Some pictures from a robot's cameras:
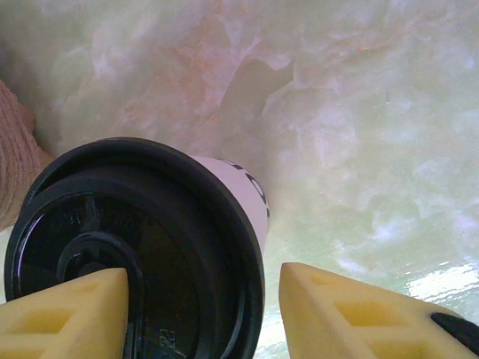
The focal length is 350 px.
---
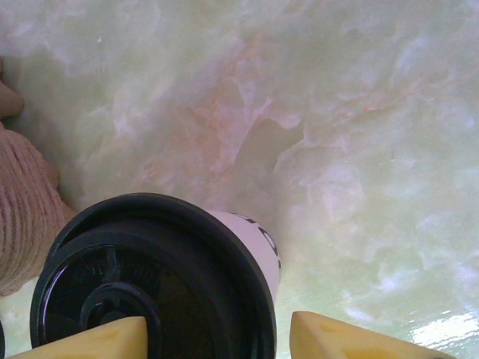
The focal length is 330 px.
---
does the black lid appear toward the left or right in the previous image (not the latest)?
left

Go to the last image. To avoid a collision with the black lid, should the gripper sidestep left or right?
right

